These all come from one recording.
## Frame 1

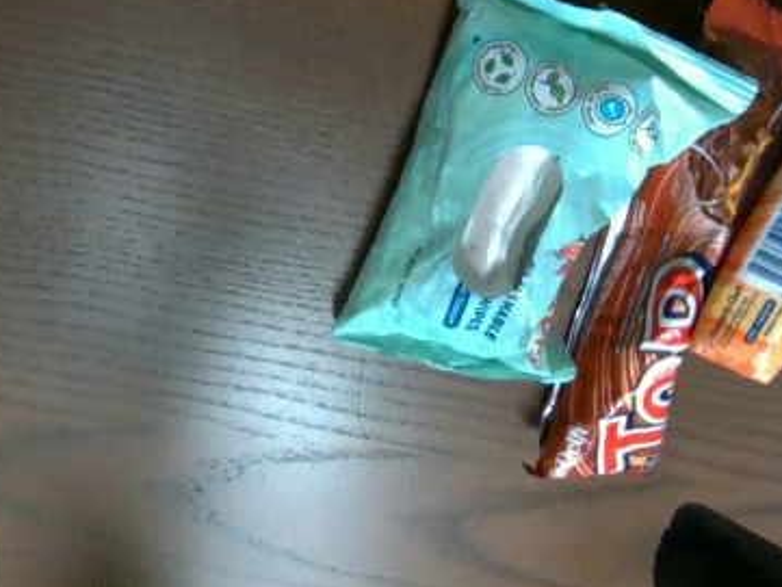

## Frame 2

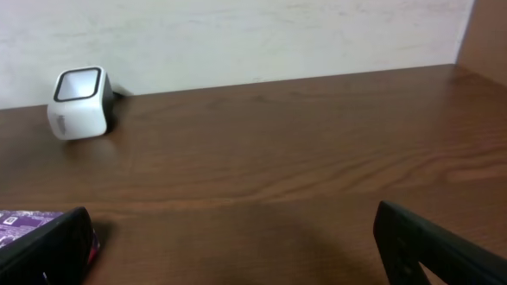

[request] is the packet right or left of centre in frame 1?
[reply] Right
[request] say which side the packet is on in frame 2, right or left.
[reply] Left
